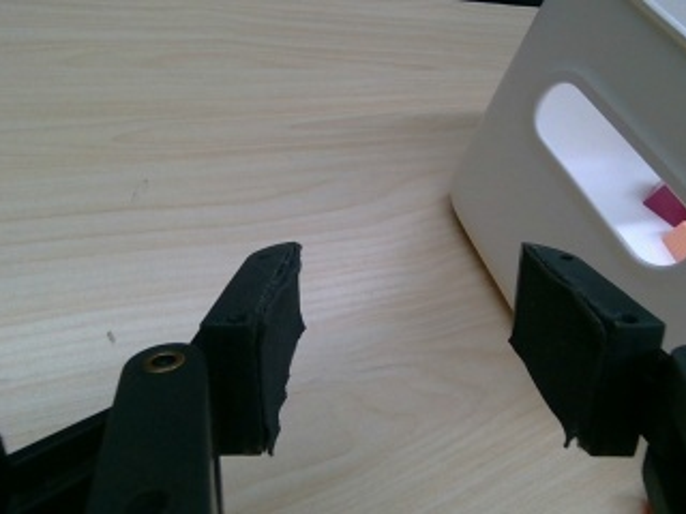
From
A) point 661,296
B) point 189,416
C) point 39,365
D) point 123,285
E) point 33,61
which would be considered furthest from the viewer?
point 33,61

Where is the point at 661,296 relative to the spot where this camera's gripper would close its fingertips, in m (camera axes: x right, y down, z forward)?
(0.096, 0.006, 0.044)

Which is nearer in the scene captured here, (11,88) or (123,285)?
(123,285)

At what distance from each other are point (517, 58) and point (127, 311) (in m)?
0.20

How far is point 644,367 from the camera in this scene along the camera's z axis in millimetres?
70

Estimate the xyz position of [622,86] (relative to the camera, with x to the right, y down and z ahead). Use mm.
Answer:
(98, -60, 156)

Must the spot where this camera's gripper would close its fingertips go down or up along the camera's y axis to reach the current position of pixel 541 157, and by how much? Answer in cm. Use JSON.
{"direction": "up", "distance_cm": 5.1}

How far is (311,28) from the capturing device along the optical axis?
366 mm

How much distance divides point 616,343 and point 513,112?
16.6 cm

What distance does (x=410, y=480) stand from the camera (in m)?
0.19

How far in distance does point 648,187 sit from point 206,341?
0.37 meters

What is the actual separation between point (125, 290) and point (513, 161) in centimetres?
18.5

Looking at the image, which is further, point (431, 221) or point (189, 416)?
point (431, 221)

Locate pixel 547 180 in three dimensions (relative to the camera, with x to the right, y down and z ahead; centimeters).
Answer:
(8.9, -3.3, 19.6)

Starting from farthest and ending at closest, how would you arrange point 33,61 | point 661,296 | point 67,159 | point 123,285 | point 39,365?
point 33,61, point 67,159, point 123,285, point 39,365, point 661,296

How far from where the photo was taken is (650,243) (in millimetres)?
302

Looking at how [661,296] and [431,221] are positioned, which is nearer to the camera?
[661,296]

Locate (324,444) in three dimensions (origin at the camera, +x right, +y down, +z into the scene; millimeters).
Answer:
(-7, 76, 188)

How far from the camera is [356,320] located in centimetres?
22.5

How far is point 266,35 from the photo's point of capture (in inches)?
13.65

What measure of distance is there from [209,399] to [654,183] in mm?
382

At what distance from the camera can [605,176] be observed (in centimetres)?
33.1

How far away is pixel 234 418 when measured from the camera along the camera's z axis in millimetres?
77

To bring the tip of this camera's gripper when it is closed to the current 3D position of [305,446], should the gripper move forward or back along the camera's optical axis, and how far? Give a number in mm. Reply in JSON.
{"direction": "forward", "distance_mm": 73}

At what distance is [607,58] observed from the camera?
0.525 ft

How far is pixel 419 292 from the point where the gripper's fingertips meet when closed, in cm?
13.2

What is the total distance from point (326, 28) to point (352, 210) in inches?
7.47
